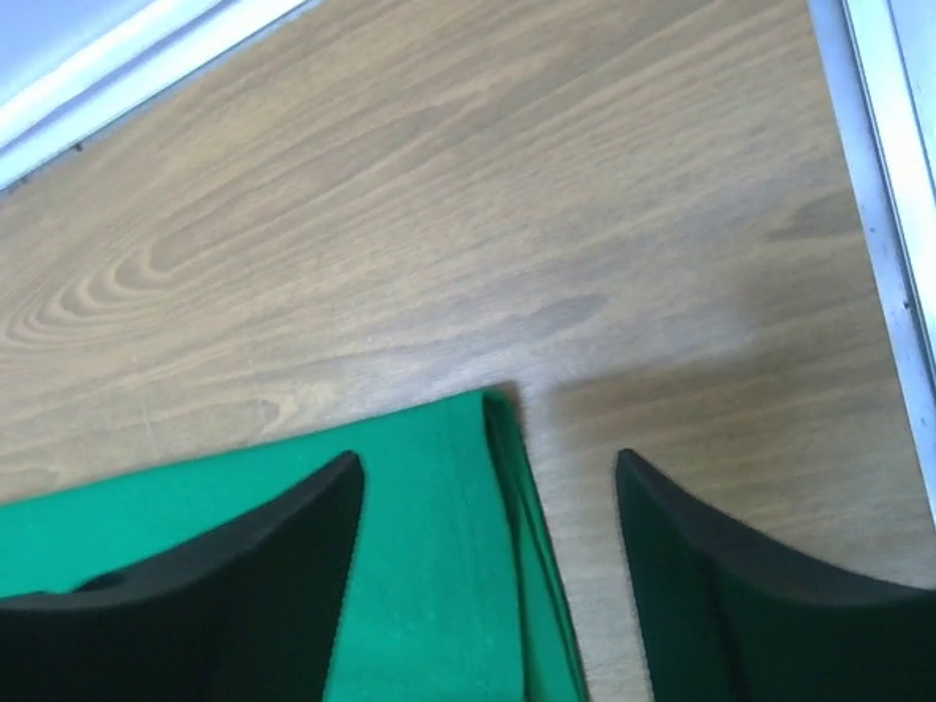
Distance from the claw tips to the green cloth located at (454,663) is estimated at 11 centimetres.
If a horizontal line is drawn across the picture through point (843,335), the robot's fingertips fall below it.
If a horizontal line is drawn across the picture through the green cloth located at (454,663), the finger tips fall above it.
